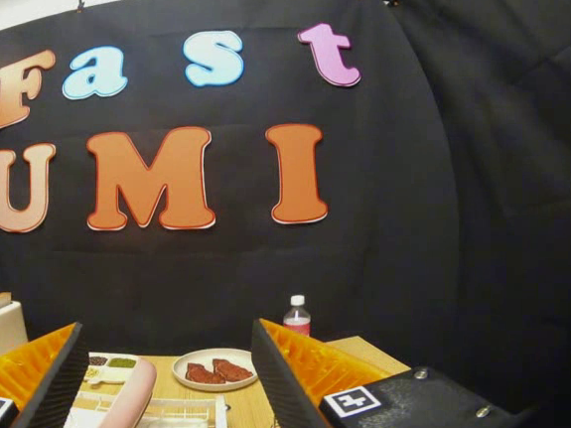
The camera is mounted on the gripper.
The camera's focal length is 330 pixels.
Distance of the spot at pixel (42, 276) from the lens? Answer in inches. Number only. 27.0
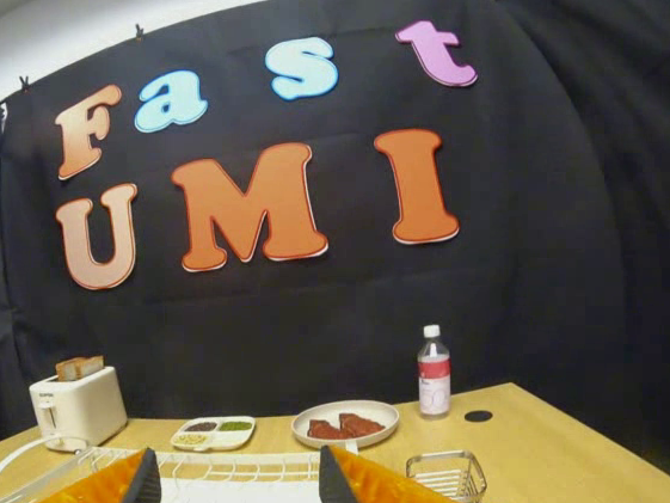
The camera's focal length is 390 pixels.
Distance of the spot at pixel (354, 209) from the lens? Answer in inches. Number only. 33.8
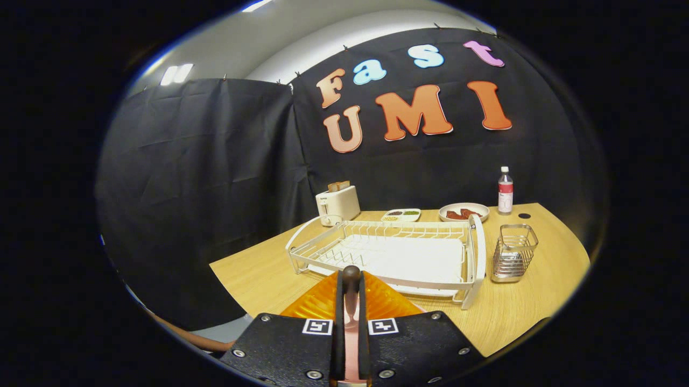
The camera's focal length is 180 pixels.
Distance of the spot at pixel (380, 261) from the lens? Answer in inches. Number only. 15.2
